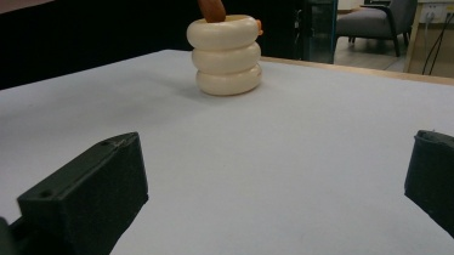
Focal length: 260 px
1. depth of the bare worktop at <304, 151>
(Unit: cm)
Roughly 25.0 cm from the viewpoint.
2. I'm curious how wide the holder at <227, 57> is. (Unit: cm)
That'd be about 9.7 cm.
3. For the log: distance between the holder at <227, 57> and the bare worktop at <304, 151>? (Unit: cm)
Around 18.3 cm, point to point.
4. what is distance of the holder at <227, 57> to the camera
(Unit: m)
I'd estimate 0.355 m.
